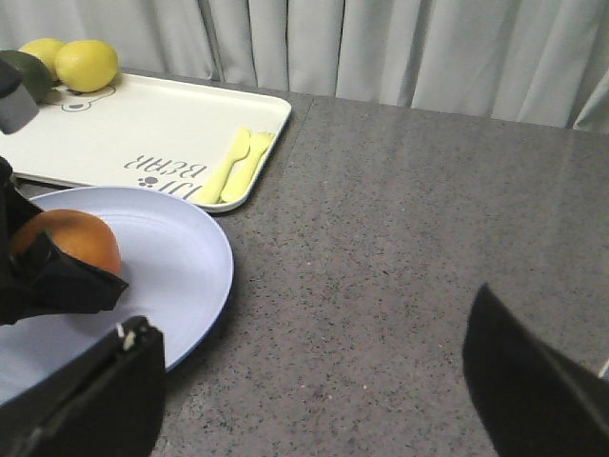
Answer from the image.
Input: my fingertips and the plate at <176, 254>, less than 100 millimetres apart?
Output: No.
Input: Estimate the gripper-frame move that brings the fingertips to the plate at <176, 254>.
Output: Left by 112 millimetres, down by 100 millimetres, forward by 266 millimetres.
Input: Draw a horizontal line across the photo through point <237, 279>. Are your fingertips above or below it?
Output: Below.
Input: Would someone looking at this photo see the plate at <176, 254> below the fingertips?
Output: No.
